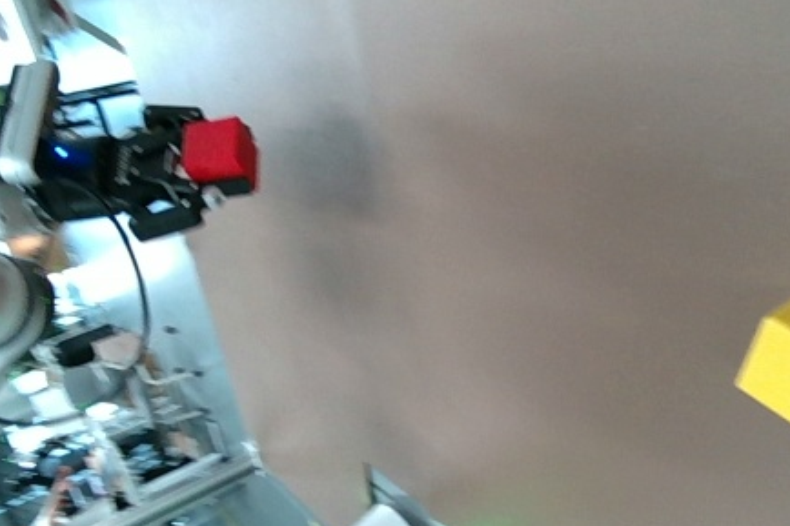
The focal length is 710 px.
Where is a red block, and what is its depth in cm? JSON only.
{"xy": [221, 153], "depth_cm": 55.7}
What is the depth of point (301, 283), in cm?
91.9
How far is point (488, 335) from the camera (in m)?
0.621
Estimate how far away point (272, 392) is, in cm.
118.9
